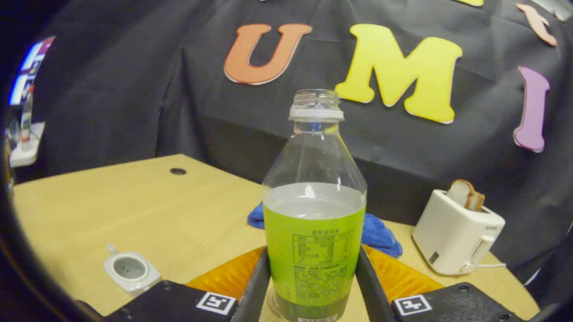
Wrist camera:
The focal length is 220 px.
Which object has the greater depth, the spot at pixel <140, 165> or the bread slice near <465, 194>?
The spot at pixel <140, 165>.
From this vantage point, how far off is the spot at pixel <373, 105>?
54.2 cm.
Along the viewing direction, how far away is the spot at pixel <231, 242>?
36.3 cm.
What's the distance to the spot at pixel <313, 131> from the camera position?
10.9 cm.
